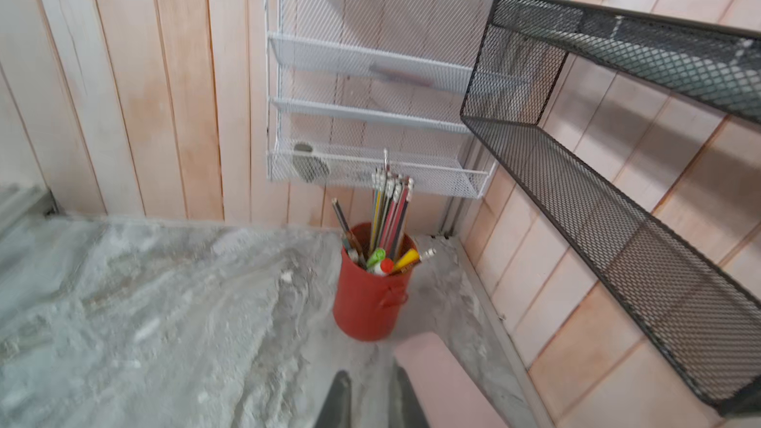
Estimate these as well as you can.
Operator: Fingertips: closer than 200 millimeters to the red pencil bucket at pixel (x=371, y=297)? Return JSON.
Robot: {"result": false}
